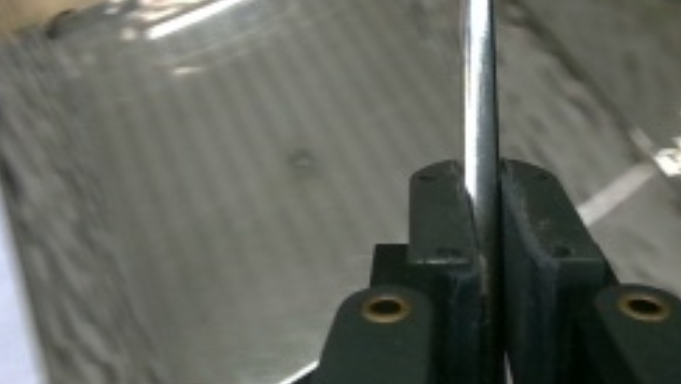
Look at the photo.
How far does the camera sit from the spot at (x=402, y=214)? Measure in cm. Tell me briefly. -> In camera coordinates, the spot at (x=402, y=214) has a depth of 23.2 cm.
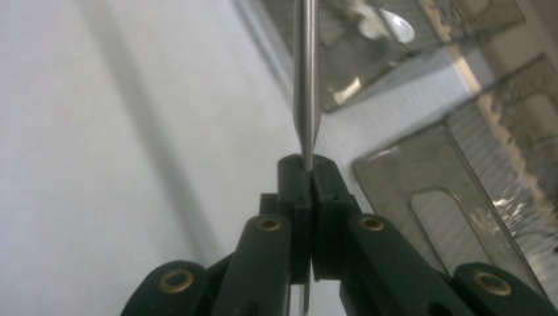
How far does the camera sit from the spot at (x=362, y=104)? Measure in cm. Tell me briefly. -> In camera coordinates, the spot at (x=362, y=104) has a depth of 24.3 cm.
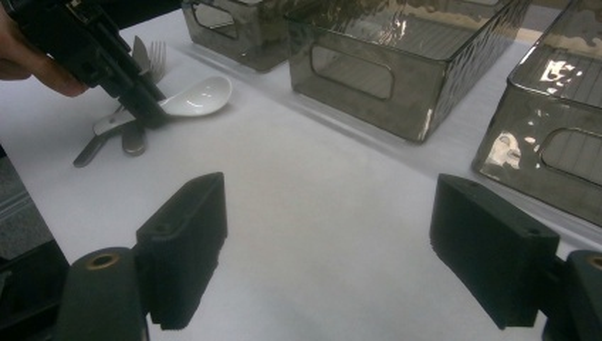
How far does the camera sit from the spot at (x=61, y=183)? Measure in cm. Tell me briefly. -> In camera coordinates, the spot at (x=61, y=183) has a depth of 25.5 cm.
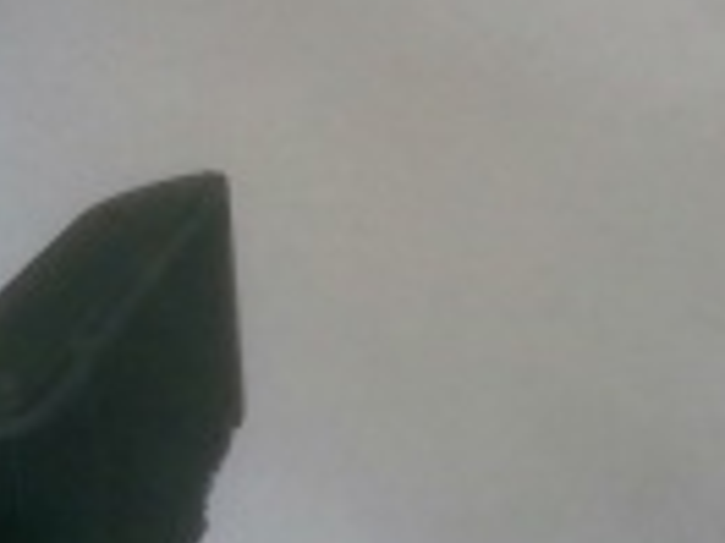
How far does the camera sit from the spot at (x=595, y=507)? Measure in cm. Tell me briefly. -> In camera coordinates, the spot at (x=595, y=507) has a depth of 19.1 cm.
